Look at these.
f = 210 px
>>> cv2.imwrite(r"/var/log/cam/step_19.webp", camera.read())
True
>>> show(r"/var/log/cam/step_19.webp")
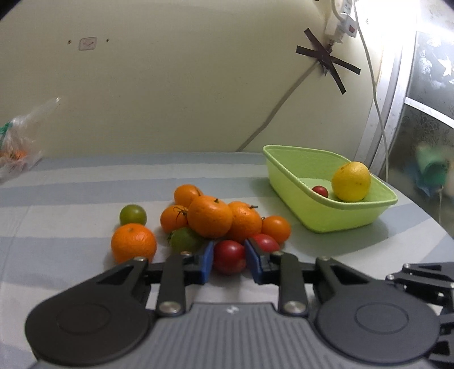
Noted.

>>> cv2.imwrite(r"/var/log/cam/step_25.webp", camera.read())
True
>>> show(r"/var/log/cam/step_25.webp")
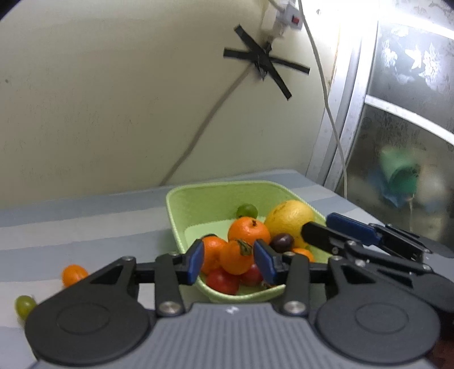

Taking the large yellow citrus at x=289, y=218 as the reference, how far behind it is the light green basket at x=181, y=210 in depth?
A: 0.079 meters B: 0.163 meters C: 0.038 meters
C
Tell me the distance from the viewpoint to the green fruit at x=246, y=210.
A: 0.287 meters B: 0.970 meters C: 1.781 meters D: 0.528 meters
A
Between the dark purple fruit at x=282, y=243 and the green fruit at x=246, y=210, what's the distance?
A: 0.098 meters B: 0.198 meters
A
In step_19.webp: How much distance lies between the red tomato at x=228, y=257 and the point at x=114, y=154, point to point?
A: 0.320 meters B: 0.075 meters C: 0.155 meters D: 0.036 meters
A
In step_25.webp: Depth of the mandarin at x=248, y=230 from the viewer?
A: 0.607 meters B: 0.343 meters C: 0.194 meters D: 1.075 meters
C
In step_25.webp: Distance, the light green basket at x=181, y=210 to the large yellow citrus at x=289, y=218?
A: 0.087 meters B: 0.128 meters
B
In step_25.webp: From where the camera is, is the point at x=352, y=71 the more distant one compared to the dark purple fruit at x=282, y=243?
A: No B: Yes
B
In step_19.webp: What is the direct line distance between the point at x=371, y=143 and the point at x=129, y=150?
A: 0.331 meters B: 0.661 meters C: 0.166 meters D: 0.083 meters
B
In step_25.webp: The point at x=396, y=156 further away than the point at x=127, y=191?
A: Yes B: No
A
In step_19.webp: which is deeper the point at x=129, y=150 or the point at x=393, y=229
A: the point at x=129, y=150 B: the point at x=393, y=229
A
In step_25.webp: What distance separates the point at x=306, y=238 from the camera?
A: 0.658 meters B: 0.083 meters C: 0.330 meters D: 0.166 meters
D
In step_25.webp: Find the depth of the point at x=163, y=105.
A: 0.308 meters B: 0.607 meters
A
